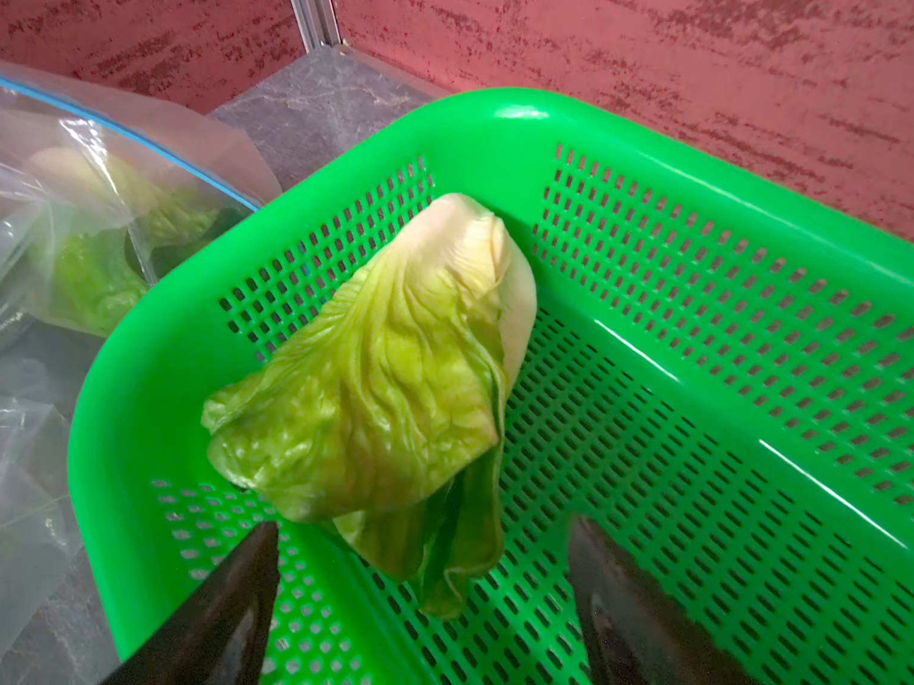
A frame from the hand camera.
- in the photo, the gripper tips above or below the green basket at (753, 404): below
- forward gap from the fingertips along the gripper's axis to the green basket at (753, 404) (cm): 9.9
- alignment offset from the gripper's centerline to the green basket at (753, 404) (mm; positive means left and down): [-165, 36]
